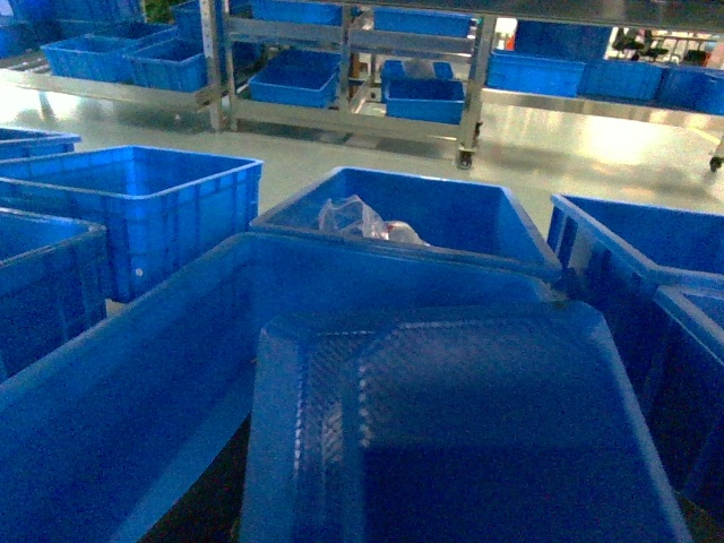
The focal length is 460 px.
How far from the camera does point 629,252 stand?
523 millimetres

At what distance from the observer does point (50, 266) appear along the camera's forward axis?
417 millimetres

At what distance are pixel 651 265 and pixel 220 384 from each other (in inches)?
18.41

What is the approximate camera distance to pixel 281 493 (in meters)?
0.07

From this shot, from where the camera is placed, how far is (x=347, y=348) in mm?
95

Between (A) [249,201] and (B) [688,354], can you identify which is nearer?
(B) [688,354]

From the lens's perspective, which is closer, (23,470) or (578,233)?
(23,470)

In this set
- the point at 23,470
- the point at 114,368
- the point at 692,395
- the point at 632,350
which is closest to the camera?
the point at 23,470

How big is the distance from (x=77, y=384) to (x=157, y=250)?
1.324 feet

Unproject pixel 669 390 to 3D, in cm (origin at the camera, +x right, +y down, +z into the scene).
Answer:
(27.6, 10.1, 42.5)

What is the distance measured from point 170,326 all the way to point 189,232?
38.7 cm

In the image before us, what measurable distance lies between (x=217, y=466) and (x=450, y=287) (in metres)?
0.41

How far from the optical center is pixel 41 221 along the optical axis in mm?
485

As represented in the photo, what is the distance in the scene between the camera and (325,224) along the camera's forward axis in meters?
0.74

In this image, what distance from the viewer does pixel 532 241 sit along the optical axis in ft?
1.90

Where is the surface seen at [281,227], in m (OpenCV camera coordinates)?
(-0.104, -0.062, 0.514)

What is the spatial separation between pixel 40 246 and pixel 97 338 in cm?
29.6

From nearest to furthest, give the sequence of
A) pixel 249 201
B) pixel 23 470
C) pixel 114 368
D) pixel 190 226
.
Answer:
pixel 23 470
pixel 114 368
pixel 190 226
pixel 249 201

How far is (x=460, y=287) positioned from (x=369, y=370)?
39.9cm

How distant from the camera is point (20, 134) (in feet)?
3.36

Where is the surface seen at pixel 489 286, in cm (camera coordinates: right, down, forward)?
(11.9, 0.4, 47.2)

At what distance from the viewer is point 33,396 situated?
0.24 metres

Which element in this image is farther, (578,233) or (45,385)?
(578,233)
